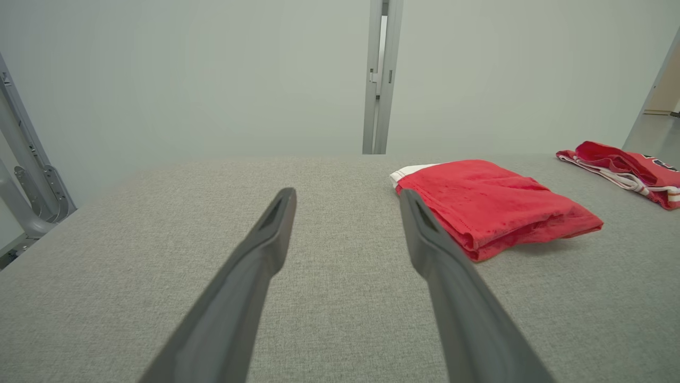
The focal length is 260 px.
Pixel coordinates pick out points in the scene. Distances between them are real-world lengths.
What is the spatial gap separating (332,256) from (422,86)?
26.08 inches

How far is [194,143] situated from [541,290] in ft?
2.876

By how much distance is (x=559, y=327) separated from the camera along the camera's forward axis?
0.695ft

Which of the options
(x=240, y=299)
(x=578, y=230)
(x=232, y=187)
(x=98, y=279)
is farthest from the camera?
(x=232, y=187)

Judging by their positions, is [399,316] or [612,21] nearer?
[399,316]

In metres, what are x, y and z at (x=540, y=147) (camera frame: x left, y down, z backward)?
(-0.706, -0.125, -0.897)

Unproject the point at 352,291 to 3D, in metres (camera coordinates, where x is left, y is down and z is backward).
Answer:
(-0.012, 0.099, -0.236)

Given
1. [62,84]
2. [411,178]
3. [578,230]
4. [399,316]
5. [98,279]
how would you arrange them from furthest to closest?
[62,84] → [411,178] → [578,230] → [98,279] → [399,316]

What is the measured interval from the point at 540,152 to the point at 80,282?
3.907 ft

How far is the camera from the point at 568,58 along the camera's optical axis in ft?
2.482

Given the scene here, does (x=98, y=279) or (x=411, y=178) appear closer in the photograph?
(x=98, y=279)

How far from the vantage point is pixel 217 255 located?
26.8 cm

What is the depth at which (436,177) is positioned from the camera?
1.102ft

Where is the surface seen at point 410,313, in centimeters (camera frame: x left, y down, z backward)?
(-6.1, 11.2, -22.1)

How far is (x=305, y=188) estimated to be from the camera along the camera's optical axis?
1.263 feet

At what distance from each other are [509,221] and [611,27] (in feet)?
3.066

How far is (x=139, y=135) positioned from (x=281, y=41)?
513 millimetres

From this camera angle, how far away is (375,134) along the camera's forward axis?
831mm

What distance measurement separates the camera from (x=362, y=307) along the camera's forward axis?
224mm

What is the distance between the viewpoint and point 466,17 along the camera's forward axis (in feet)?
2.249

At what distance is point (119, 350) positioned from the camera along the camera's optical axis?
18.9 centimetres

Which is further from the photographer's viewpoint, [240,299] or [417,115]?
[417,115]

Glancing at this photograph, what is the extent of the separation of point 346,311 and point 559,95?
999mm
